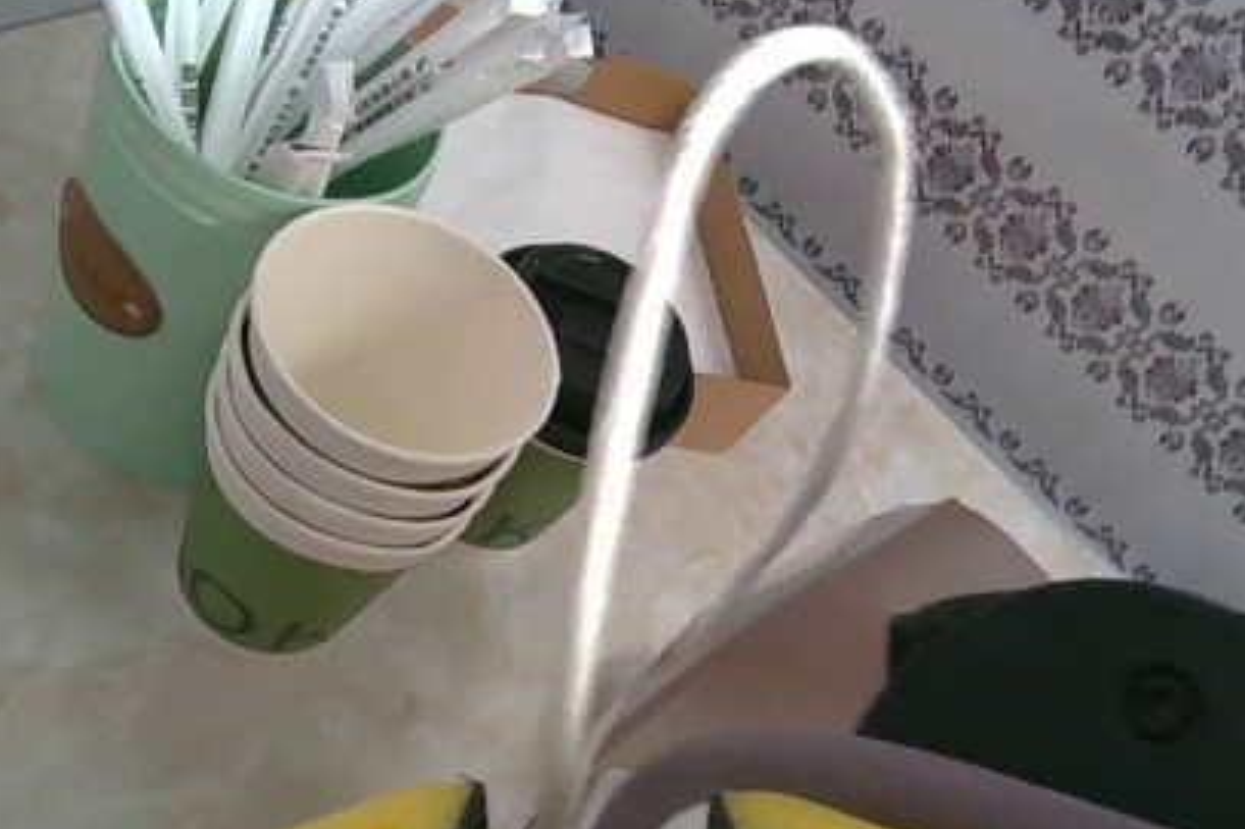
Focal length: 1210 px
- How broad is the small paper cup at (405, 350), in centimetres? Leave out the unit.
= 8.6
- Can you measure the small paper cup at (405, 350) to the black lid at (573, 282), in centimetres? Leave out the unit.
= 9.2
